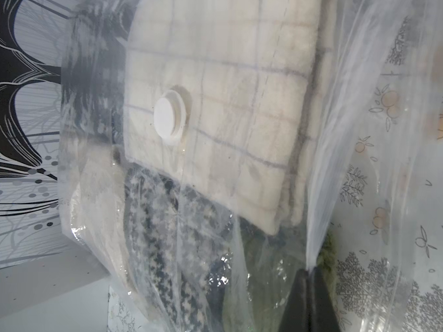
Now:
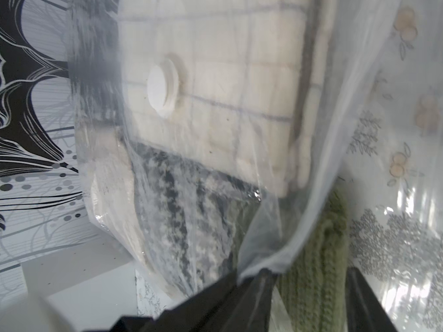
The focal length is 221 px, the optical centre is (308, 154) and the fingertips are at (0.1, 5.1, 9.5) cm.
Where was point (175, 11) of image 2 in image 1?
[186, 51]
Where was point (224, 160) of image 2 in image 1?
[222, 193]
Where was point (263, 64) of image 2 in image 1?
[267, 115]
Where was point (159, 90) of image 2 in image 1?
[166, 120]
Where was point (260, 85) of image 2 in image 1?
[262, 133]
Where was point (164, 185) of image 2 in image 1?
[158, 207]
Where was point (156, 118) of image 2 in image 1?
[159, 144]
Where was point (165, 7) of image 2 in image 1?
[177, 46]
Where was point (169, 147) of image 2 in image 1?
[169, 173]
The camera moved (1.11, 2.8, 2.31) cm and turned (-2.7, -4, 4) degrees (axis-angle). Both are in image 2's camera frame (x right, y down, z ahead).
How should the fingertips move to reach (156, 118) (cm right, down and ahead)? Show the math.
Same point in image 1: (159, 144)
Lens distortion: small, but non-square pixels can throw off triangulation
Depth ≈ 23.2 cm
Right of the camera ≈ -16.0 cm
Down from the camera ≈ -3.5 cm
From the fingertips = (right, down, depth) − fingertips = (-16.0, -3.5, 23.2) − (0.1, 5.1, 9.5) = (-16.1, -8.6, 13.7) cm
Between the fingers? no
